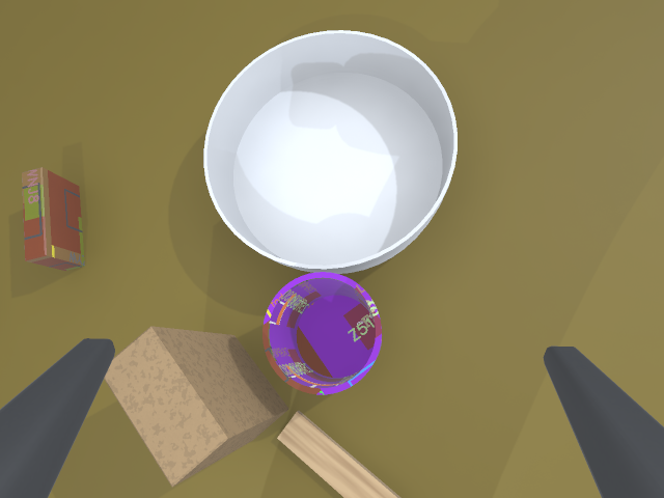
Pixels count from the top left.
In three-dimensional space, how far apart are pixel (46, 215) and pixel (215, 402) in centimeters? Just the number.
18.1
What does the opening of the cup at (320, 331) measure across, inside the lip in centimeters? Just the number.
5.2
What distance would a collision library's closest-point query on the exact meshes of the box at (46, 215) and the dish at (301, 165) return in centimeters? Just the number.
10.7
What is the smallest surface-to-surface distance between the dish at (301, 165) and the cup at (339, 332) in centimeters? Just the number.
0.5
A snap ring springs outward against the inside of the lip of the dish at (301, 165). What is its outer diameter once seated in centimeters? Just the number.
14.1
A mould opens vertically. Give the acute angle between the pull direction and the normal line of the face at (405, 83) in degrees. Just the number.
82
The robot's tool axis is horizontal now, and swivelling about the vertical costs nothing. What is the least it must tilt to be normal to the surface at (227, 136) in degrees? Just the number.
6
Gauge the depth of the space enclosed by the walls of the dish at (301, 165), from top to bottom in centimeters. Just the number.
3.5
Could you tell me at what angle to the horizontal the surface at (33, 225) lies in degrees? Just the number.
0
